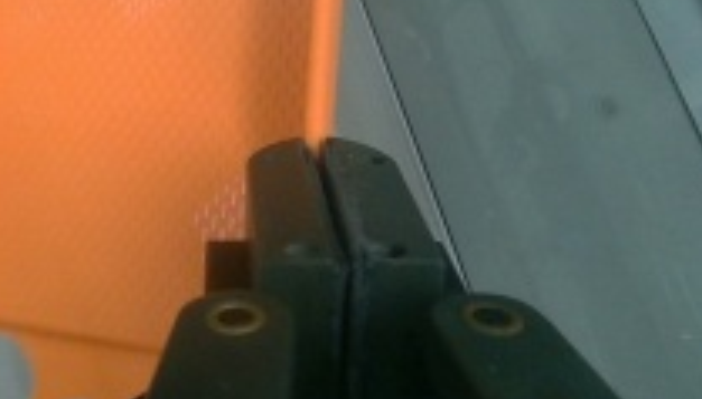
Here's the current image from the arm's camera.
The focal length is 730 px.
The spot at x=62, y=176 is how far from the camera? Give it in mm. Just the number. 99
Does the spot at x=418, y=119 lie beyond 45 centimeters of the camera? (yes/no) No.
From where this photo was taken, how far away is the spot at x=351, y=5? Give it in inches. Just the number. 9.9
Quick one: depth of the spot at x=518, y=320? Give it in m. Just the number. 0.073
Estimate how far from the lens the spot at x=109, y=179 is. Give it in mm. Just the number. 99
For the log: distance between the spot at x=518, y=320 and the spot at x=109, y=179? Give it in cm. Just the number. 5.8
